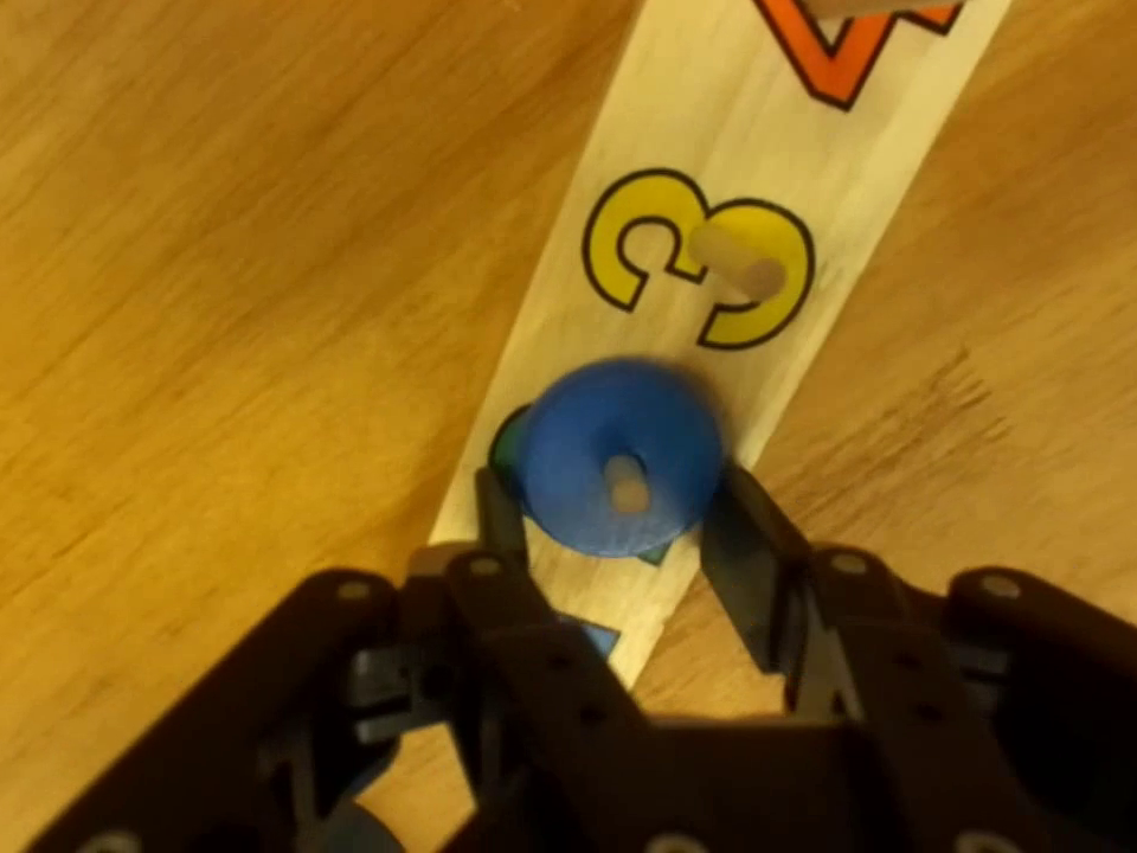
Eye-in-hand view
Query: Is the width of the blue disk larger than 2.5 centimeters?
Result: yes
Query: camera frame: the location of the pale wooden strip at pixel (715, 142) relative to the blue disk at pixel (621, 429), as left/right, up/down, forward/back distances?
Result: right by 1.6 centimeters, up by 5.1 centimeters, back by 0.6 centimeters
